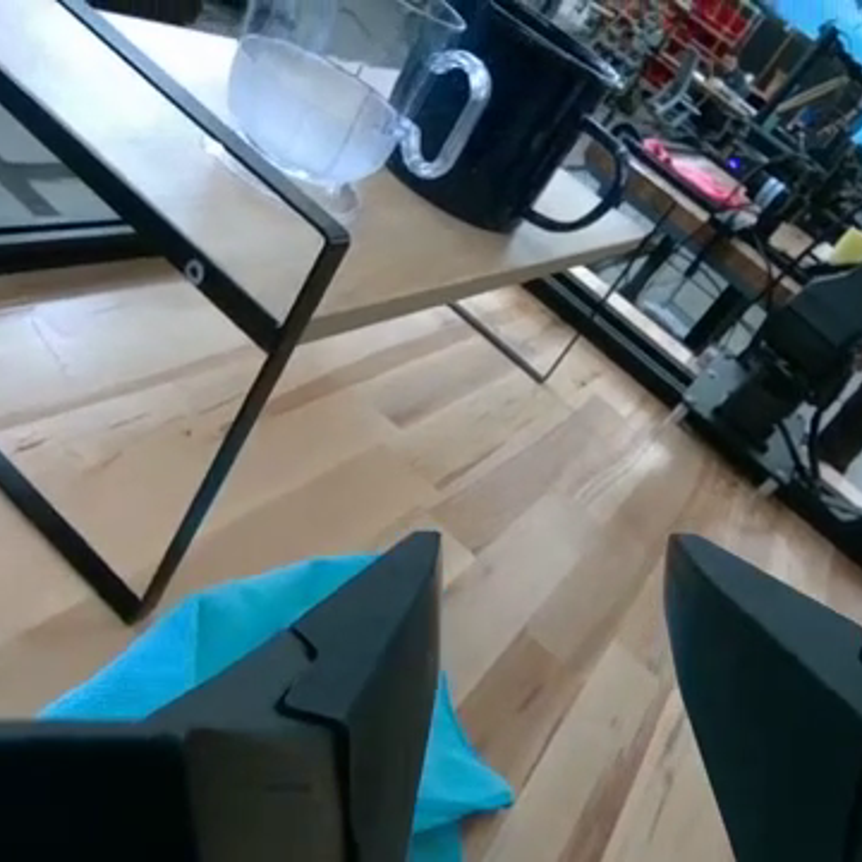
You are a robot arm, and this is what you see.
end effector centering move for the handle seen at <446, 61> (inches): left: 1.1, up: 3.5
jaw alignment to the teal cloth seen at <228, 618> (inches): left: 4.4, down: 4.2
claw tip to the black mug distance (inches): 11.8
